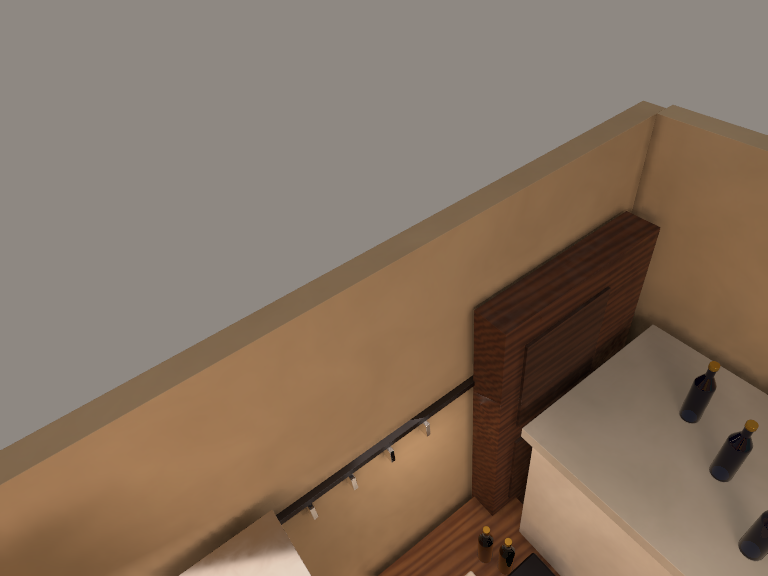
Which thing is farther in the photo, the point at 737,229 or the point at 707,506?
the point at 737,229

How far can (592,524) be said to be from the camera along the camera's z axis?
6.910ft

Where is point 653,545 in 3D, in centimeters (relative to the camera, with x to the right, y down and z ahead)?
(88.9, 85.0, 178.1)

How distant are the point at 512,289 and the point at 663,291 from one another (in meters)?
0.880

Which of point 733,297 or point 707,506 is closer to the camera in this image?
point 707,506

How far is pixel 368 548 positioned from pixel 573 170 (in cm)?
192.4

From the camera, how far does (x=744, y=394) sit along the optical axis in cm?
214.5

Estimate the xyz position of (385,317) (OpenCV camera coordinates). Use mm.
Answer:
(5, 93, 1702)

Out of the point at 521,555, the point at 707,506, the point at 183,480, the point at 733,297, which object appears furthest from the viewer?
the point at 521,555

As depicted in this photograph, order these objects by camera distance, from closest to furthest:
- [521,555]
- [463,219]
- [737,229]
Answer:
1. [463,219]
2. [737,229]
3. [521,555]

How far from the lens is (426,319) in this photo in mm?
1845

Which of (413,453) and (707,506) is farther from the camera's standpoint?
(413,453)

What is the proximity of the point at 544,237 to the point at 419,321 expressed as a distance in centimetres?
60.7

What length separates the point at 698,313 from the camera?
7.644 ft

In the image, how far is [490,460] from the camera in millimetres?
2511

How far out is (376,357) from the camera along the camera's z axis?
178.6 centimetres

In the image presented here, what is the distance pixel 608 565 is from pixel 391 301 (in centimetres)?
146.3

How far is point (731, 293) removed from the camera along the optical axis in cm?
215.4

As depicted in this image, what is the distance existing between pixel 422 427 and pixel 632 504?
797 mm

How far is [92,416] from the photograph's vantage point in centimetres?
129.6

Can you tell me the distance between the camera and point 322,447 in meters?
1.873

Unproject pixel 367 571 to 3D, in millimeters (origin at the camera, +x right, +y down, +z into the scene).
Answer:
(-83, 1418, 2699)

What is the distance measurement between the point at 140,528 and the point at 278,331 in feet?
2.303
